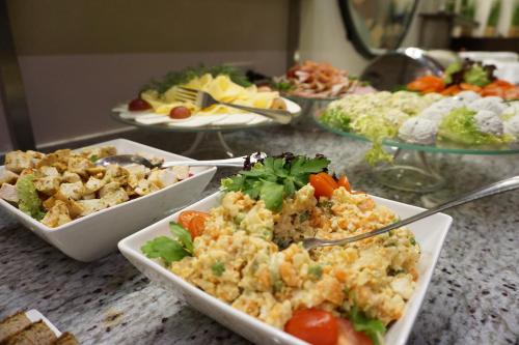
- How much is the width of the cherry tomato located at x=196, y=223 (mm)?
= 25
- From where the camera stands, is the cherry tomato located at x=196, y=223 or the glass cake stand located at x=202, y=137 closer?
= cherry tomato
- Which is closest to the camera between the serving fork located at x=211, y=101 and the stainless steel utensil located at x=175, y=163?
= stainless steel utensil
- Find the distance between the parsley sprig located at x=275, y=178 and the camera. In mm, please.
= 501
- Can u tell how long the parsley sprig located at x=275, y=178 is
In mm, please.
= 106
